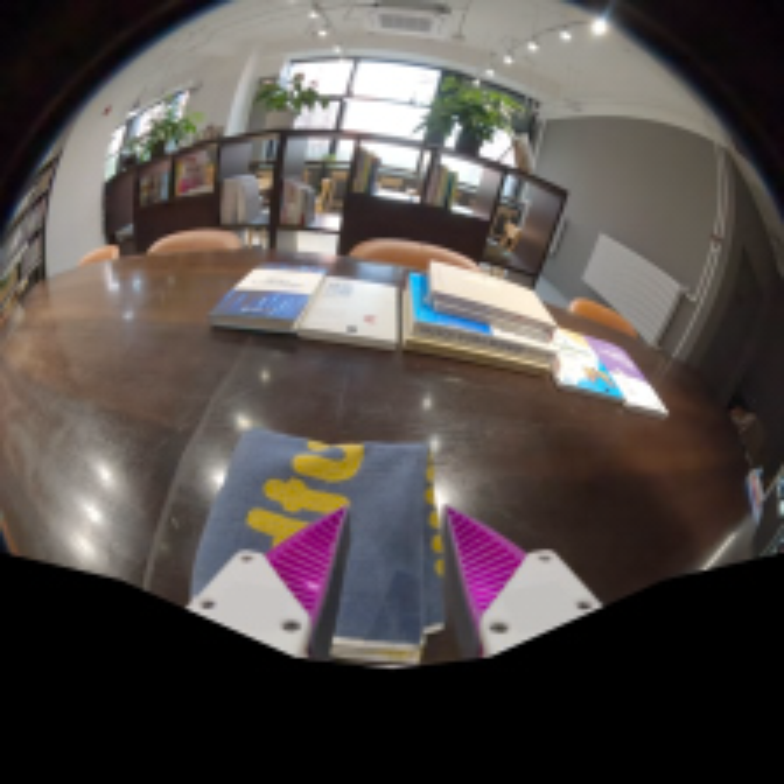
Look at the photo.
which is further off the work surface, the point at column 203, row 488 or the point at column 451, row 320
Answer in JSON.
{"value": "point at column 451, row 320"}
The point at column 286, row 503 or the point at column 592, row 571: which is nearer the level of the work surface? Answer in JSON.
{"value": "point at column 592, row 571"}
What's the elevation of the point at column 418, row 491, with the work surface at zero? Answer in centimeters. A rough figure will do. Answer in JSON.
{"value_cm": 5}
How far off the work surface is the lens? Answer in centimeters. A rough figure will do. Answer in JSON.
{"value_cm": 26}
